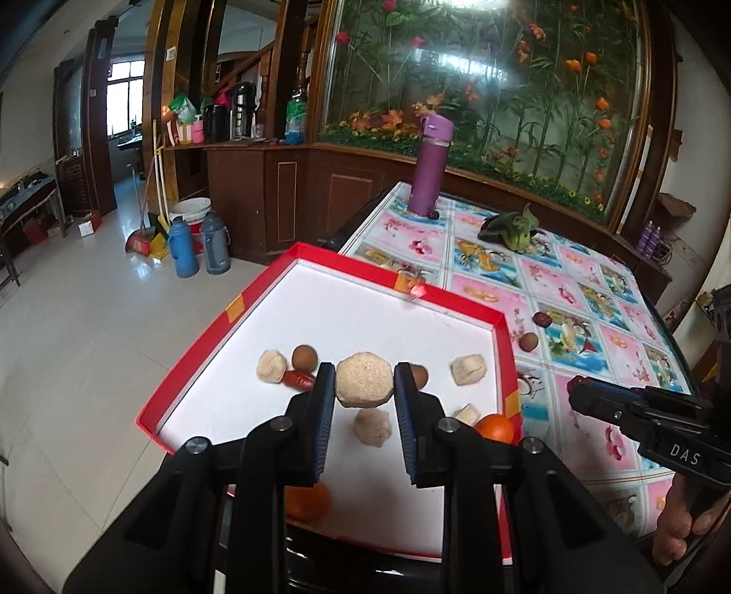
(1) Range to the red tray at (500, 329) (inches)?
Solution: About 11.5 inches
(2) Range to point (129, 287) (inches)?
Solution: About 51.4 inches
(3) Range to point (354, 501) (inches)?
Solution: About 5.9 inches
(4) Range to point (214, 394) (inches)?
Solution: About 7.4 inches
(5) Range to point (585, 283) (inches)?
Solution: About 18.6 inches
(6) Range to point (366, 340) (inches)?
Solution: About 10.4 inches
